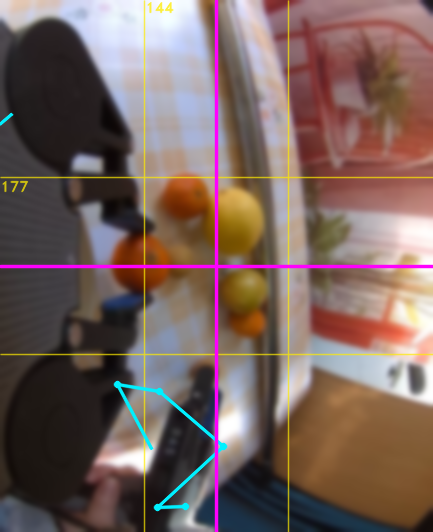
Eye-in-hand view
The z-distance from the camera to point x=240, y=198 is 19.8 centimeters.
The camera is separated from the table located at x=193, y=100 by 20.1 centimeters.
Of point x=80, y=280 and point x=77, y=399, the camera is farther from point x=80, y=280.
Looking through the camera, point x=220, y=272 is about 25.7 centimeters away.
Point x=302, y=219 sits 36.8 centimeters from the camera.
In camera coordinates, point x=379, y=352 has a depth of 55.2 centimeters.
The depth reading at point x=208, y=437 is 21.1 centimeters.
